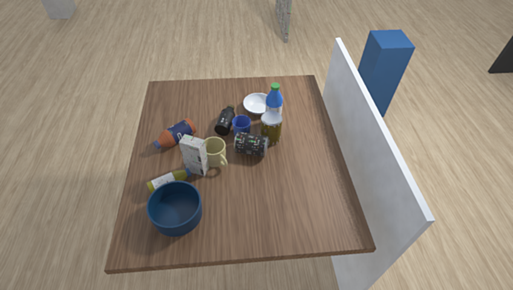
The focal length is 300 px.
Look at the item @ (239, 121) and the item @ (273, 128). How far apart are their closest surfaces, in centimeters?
4
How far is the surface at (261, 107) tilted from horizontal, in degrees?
0
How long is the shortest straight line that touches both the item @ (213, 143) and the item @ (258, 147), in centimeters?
3
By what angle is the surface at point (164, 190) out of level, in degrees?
87
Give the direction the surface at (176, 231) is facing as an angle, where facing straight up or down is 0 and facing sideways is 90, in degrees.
87
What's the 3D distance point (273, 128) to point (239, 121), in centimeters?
16
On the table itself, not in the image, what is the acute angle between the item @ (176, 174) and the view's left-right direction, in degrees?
31
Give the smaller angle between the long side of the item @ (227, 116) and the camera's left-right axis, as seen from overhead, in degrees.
78
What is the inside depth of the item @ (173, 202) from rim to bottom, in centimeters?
6
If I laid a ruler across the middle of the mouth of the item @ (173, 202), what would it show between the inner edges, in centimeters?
14
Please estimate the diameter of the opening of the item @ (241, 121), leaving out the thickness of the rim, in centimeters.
6
